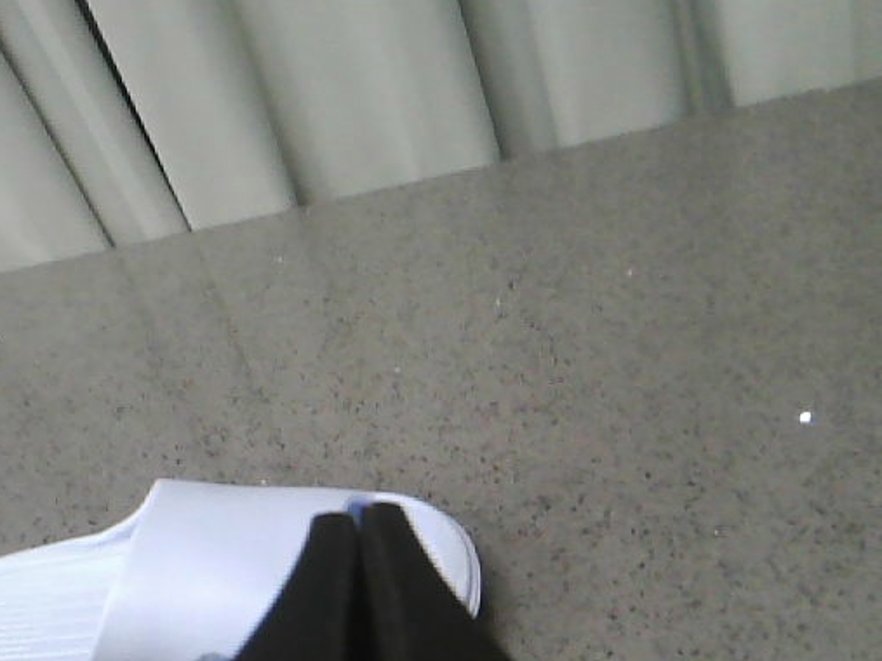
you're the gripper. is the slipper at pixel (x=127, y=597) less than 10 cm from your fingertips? no
